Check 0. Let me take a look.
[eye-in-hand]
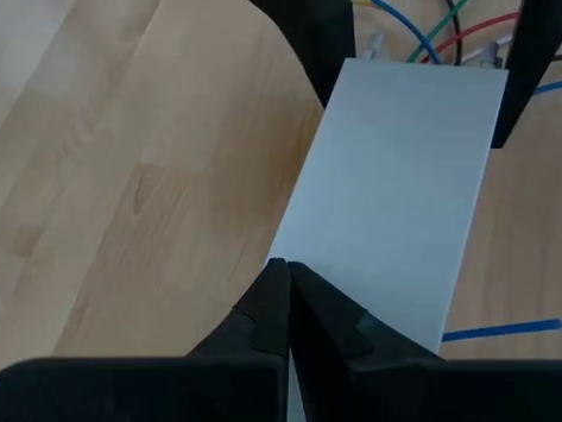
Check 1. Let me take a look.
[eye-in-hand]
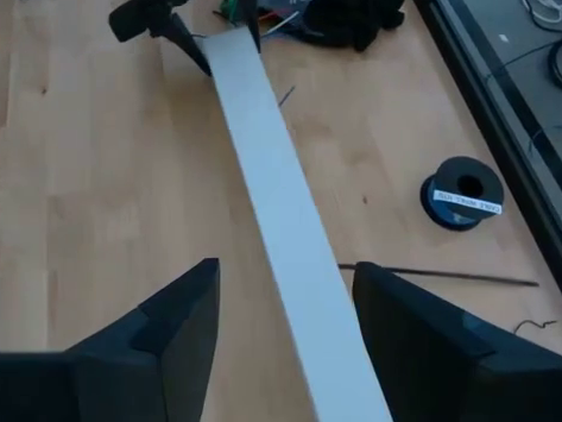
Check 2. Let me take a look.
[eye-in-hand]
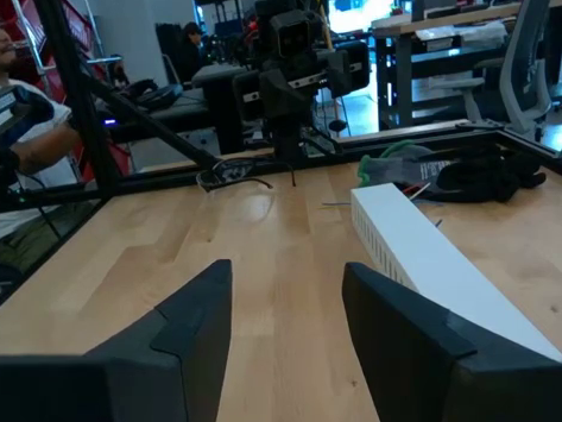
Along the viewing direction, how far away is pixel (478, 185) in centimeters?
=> From the viewpoint of this photo, pixel (478, 185) is 54.1 cm away.
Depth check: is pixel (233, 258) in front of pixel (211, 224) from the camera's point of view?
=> yes
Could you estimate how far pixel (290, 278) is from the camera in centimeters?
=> Pixel (290, 278) lies at roughly 43.9 cm from the camera.
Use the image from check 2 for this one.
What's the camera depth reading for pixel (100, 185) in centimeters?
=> The distance between the lens and pixel (100, 185) is 72.9 cm.
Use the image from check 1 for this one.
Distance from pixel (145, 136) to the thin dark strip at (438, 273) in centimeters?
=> A straight line from the thin dark strip at (438, 273) to pixel (145, 136) would be 34.9 cm long.
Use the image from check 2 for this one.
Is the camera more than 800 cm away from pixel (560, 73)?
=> no
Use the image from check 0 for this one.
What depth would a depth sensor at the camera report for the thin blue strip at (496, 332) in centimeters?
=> The camera is separated from the thin blue strip at (496, 332) by 15.0 cm.
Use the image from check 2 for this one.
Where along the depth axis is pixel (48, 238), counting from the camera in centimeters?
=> From the lens, pixel (48, 238) is about 60.1 cm away.
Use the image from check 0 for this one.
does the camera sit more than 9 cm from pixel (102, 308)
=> yes
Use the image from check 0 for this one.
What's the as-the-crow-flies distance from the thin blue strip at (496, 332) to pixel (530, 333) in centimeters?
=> The actual distance between the thin blue strip at (496, 332) and pixel (530, 333) is close to 1.1 cm.
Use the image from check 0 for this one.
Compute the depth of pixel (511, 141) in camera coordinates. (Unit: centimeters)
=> Pixel (511, 141) is at a depth of 17.7 cm.
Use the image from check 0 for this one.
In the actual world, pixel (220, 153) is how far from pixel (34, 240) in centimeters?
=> The direct distance between pixel (220, 153) and pixel (34, 240) works out to 12.1 cm.
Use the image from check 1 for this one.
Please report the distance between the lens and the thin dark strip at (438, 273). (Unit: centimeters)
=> The estimated depth of the thin dark strip at (438, 273) from the camera is 39.9 cm.
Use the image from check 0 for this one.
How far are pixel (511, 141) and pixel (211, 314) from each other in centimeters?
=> The real-world distance between pixel (511, 141) and pixel (211, 314) is approximately 15.6 cm.
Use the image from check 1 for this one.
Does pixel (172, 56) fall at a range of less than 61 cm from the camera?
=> yes
